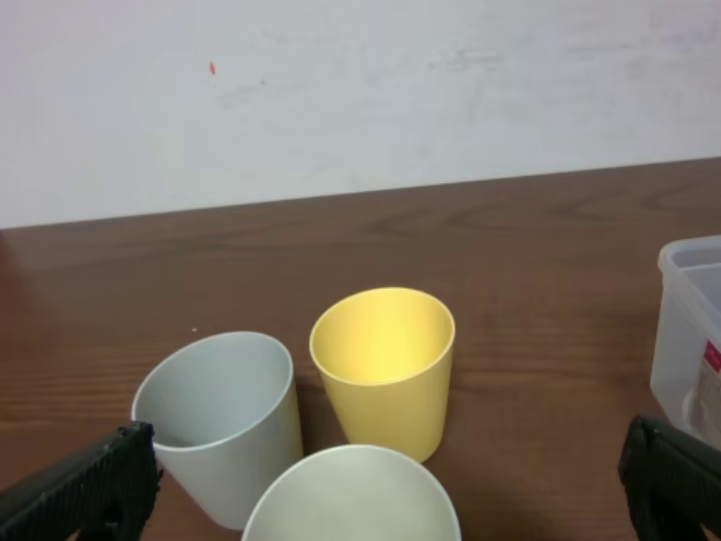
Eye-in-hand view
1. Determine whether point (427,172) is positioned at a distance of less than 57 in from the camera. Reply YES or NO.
YES
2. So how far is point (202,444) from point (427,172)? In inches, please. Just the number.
16.3
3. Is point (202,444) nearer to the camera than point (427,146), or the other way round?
point (202,444)
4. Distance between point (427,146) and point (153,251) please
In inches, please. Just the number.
13.3
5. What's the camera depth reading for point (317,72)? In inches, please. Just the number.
21.2
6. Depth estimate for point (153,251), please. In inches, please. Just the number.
22.1
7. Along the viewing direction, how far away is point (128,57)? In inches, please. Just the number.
21.5
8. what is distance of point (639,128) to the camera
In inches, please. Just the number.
21.5
